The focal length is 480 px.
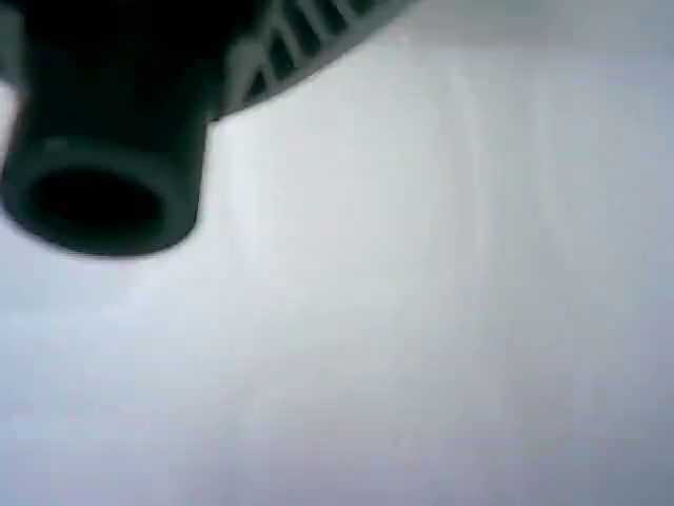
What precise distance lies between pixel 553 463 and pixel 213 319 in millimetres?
185

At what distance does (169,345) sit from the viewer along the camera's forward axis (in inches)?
9.41

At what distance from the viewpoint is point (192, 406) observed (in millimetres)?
245

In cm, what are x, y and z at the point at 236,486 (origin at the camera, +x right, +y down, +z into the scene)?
(-5.0, 12.6, 25.2)

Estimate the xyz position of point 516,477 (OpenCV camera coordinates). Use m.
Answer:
(0.094, 0.117, 0.244)

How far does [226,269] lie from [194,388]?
6.5 cm

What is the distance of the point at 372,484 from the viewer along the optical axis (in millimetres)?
248

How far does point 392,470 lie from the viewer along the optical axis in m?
0.25

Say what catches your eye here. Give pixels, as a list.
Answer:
- black sleeve (100,201)

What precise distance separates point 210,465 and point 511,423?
0.15m

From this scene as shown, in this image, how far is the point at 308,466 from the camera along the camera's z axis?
0.25 meters

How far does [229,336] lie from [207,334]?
0.01 meters

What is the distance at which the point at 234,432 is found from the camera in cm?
24.7

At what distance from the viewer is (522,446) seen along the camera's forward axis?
0.24m

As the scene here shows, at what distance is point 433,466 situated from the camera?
0.804 feet
